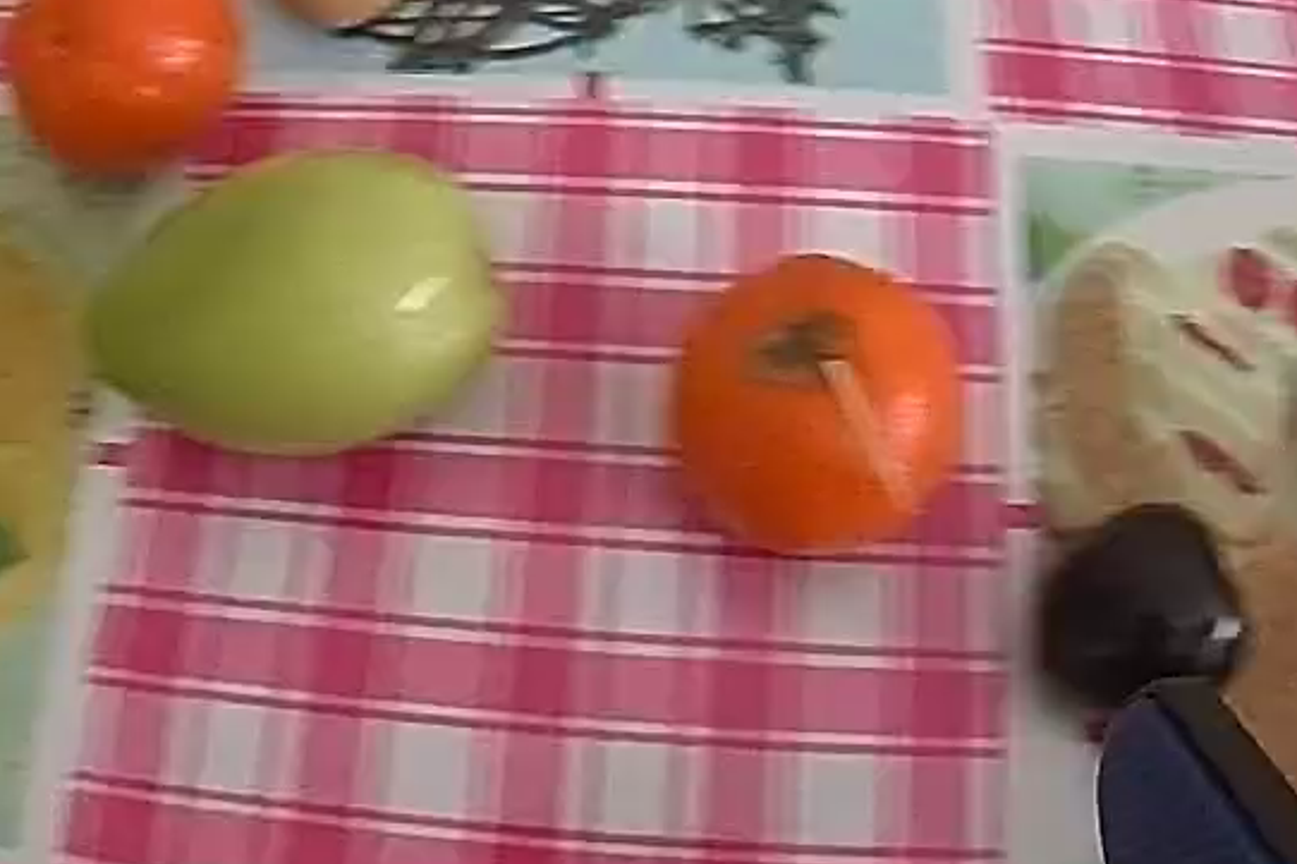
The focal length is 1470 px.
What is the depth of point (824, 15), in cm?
22.9
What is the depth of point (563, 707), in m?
0.18
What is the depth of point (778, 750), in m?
0.18
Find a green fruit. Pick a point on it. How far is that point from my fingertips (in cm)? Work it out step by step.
Where the fingertips would meet: at (519, 669), depth ≈ 13.1 cm
Green fruit: at (321, 297), depth ≈ 17.8 cm
Forward = object depth - fingertip depth = 17.8 - 13.1 = 4.7 cm
Right of the fingertips ≈ -2.4 cm
Down from the fingertips ≈ -3.3 cm
Straight-line distance = sqrt(forward^2 + right^2 + down^2) = sqrt(4.7^2 + (-2.4)^2 + (-3.3)^2) = 6.2 cm
